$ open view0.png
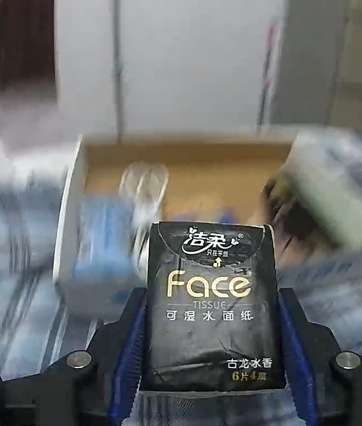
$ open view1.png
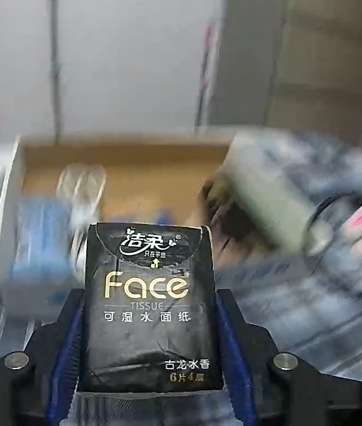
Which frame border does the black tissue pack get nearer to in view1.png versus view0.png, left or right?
left

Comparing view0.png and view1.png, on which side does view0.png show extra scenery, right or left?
left

